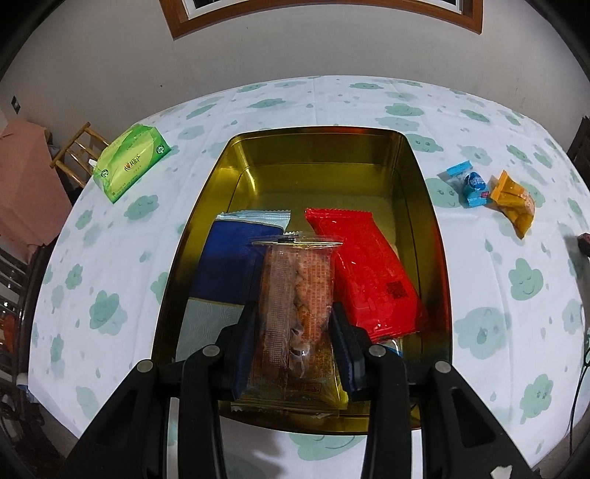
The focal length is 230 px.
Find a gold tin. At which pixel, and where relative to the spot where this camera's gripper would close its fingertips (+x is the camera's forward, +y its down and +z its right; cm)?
(317, 155), offset (9.2, -13.5, 2.5)

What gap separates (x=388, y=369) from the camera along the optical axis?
0.064 metres

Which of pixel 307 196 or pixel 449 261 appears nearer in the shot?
pixel 449 261

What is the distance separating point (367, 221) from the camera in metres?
0.171

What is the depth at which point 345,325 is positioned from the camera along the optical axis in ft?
0.306

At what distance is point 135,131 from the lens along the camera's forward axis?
0.267 meters

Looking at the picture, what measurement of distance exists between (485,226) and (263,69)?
3.759ft

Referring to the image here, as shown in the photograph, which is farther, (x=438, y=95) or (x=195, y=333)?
(x=438, y=95)

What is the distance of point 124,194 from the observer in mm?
285

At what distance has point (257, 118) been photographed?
12.47 inches

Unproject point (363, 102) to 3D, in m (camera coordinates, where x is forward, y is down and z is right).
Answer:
(0.309, -0.248, 0.116)

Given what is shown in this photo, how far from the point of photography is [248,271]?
0.451 ft

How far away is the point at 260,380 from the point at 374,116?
35.2cm

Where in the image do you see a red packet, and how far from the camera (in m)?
(365, 268), 0.137 m

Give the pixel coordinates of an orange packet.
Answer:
(514, 206)

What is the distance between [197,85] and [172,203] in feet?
3.619

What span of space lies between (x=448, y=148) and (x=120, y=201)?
1.617 feet

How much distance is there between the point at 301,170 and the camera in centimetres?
23.3

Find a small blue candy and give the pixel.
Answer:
[468, 184]

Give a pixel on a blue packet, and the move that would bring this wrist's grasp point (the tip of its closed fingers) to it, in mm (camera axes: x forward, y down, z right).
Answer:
[232,265], offset (10, -25, -39)

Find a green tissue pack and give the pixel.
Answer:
[131,162]

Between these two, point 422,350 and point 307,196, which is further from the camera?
point 307,196

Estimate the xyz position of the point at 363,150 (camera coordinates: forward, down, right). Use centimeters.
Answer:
(20.8, -10.2, 7.1)
